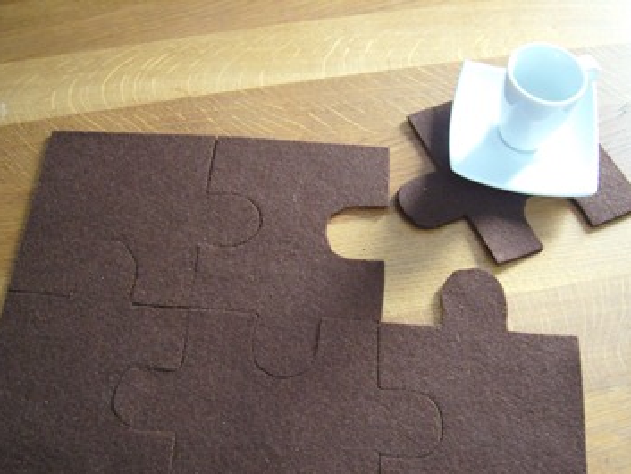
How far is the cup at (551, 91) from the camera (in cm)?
54.9
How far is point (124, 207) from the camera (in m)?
0.55
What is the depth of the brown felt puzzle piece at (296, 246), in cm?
54.2
